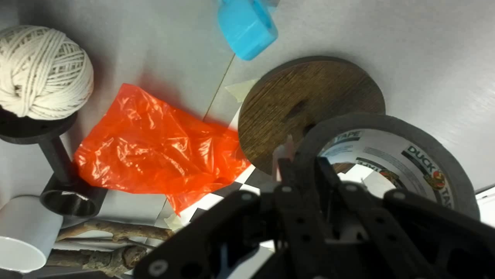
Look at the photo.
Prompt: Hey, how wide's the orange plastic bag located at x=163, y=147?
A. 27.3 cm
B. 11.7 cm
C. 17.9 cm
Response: C

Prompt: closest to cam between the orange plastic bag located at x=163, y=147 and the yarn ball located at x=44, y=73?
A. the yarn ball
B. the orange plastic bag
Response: A

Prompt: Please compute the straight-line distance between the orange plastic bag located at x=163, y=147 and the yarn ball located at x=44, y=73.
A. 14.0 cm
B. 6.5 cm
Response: A

